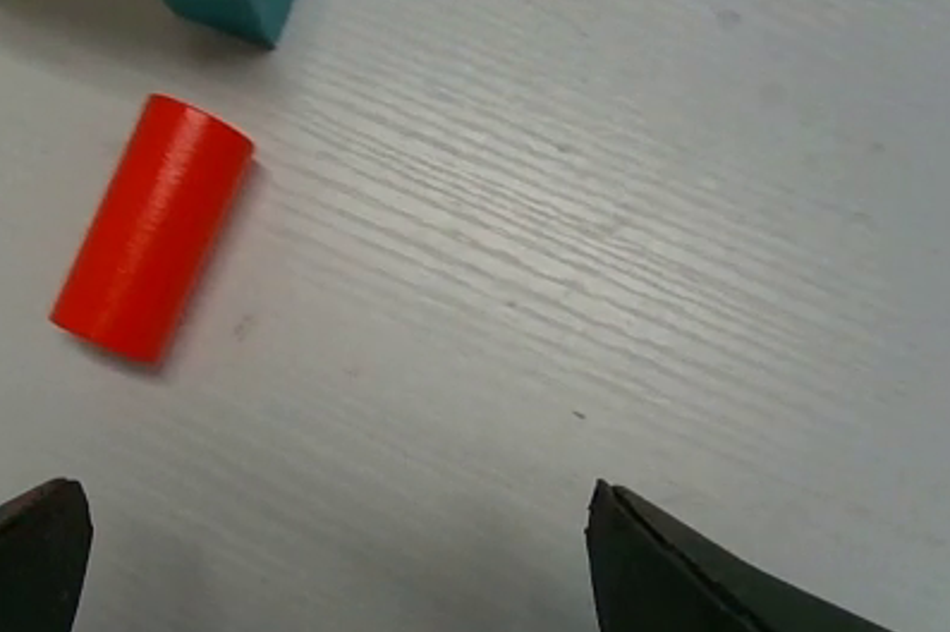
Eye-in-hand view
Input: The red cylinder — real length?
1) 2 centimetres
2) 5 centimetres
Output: 2
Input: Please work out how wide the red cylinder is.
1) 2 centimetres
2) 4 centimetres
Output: 1
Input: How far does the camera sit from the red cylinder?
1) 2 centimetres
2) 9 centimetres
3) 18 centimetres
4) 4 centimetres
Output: 3
